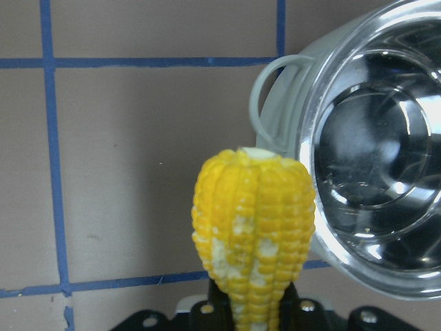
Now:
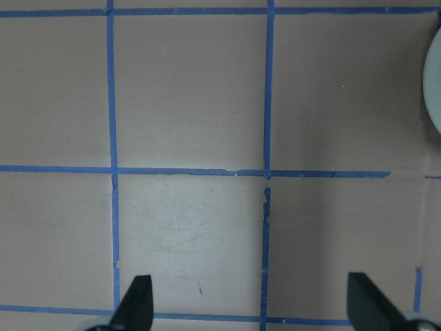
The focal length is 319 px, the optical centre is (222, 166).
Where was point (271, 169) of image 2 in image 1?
[70, 281]
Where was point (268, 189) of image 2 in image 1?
[69, 309]
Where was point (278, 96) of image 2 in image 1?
[70, 181]
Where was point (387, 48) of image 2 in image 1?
[215, 111]
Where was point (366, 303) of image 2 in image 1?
on the gripper
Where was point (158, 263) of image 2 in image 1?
out of view
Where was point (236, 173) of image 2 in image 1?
[19, 293]
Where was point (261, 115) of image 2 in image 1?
[48, 208]
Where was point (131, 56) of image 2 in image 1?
out of view
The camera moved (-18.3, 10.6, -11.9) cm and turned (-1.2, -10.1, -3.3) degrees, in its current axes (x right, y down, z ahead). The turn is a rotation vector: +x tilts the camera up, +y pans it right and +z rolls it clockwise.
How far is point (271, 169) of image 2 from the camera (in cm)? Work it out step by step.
Match in image 1: (70, 281)
Lens distortion: small
Without the rotation = (70, 281) rotated by (1.2, 10.1, 3.3) degrees = (129, 260)
Shift in x = 129 - 271 = -142 px
Pixels from centre = 129 - 222 = -93 px
Depth = (focal length * move right - pixels from centre * move ahead) / shift = (319 * (-18.3) - (-93) * (-11.9)) / (-142) = (-5837.7 - 1106.7) / (-142) = -6944.4 / (-142) = 48.9 cm
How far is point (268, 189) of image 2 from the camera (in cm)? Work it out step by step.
Match in image 1: (69, 309)
Lens distortion: small
Without the rotation = (69, 309) rotated by (1.2, 10.1, 3.3) degrees = (127, 285)
Shift in x = 127 - 268 = -141 px
Pixels from centre = 127 - 222 = -95 px
Depth = (focal length * move right - pixels from centre * move ahead) / shift = (319 * (-18.3) - (-95) * (-11.9)) / (-141) = (-5837.7 - 1130.5) / (-141) = -6968.2 / (-141) = 49.4 cm
